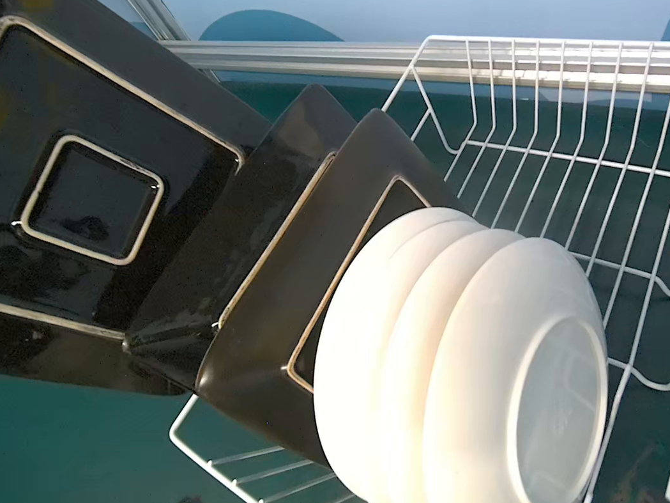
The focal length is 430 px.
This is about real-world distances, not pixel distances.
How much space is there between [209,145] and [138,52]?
0.198ft

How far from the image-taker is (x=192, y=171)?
0.997 ft

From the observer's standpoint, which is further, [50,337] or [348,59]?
[348,59]

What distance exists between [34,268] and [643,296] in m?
0.45

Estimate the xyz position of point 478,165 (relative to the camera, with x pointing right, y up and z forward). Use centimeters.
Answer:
(17.3, 9.6, 49.2)

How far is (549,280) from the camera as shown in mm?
243

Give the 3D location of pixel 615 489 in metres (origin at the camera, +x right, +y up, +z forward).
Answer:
(0.210, -0.167, 0.284)

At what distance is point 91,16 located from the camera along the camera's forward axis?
0.28 m

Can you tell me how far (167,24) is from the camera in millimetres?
843

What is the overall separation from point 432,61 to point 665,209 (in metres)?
0.30

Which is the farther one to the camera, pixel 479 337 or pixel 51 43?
pixel 51 43

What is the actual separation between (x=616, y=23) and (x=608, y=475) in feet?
1.35

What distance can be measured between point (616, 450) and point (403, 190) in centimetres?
25.1

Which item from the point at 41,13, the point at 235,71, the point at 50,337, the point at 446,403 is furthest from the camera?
the point at 235,71

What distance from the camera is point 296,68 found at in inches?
26.12

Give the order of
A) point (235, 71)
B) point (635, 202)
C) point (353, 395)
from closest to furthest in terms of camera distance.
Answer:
point (353, 395)
point (635, 202)
point (235, 71)

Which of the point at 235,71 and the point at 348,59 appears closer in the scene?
the point at 348,59

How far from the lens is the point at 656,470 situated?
27.7cm

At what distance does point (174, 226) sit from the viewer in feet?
1.00

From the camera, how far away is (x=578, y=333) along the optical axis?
249mm

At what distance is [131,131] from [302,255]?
0.13 metres

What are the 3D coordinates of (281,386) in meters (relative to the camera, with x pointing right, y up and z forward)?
(-0.028, -0.071, 0.248)

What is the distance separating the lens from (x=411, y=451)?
214 mm
